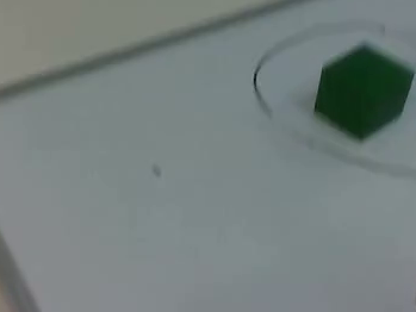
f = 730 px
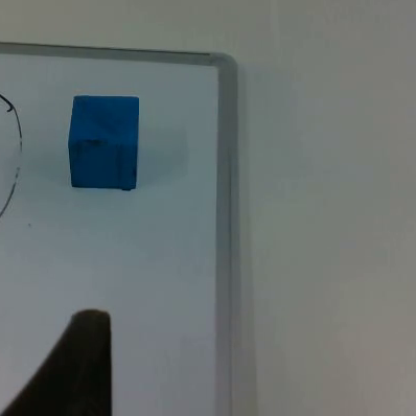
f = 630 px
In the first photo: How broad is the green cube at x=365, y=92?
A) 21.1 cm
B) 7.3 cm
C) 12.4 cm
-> B) 7.3 cm
